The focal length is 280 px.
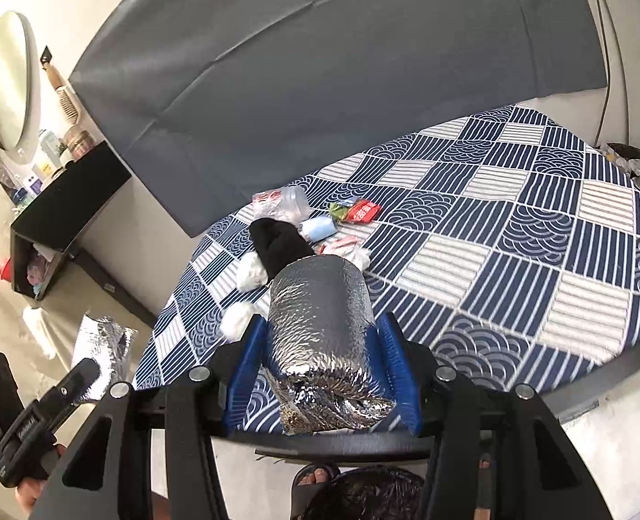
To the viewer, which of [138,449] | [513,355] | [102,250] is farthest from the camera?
[102,250]

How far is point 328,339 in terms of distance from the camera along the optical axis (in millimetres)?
97

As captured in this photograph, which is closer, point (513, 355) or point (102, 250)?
point (513, 355)

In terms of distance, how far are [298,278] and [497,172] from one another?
317mm

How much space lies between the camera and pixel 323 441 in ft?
0.618

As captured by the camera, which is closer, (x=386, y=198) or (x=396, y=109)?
(x=386, y=198)

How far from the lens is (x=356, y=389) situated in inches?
3.45

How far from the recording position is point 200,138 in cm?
51.3

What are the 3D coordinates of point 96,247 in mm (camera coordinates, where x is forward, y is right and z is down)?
(822, -864, -42)

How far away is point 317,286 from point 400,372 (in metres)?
0.054

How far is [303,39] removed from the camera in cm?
36.2

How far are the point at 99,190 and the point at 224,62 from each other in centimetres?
41.5

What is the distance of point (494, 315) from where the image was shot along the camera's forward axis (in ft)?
0.623

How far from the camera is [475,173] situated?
0.317 meters

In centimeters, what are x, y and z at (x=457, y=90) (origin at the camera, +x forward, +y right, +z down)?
(38.8, 24.7, -30.3)

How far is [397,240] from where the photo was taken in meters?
0.311

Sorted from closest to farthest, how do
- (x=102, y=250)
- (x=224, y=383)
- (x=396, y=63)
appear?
(x=224, y=383)
(x=396, y=63)
(x=102, y=250)

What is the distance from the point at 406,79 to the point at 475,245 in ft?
1.095

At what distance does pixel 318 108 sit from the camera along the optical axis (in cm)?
45.5

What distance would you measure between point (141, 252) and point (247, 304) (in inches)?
29.34

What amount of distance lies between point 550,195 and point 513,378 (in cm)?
21.0

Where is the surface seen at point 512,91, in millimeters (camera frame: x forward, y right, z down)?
(358, 364, -315)

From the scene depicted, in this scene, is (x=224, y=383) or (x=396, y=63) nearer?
(x=224, y=383)
